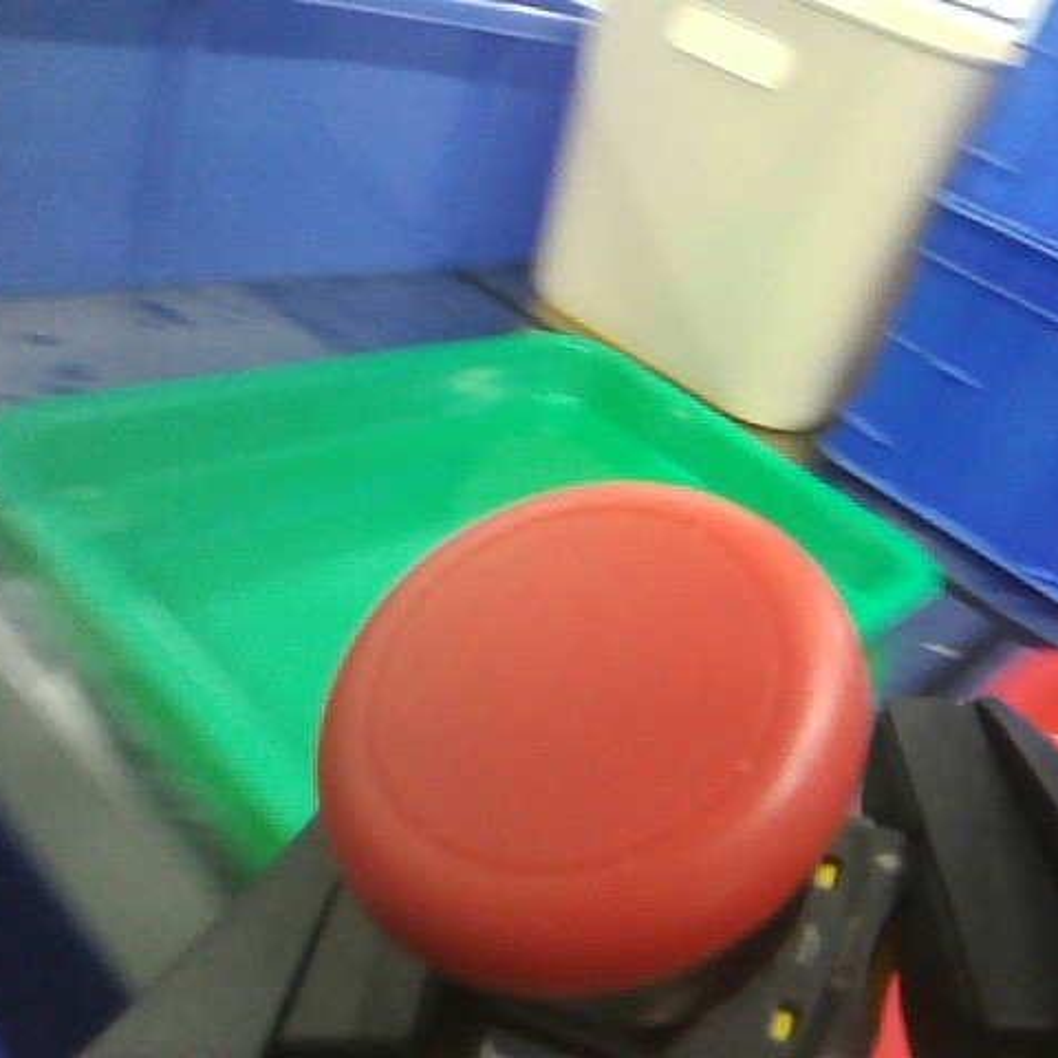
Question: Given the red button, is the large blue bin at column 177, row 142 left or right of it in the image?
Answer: left

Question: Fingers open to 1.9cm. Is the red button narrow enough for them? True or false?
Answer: False.

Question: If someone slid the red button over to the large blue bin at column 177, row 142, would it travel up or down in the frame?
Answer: up

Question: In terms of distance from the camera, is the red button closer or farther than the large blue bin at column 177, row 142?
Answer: closer

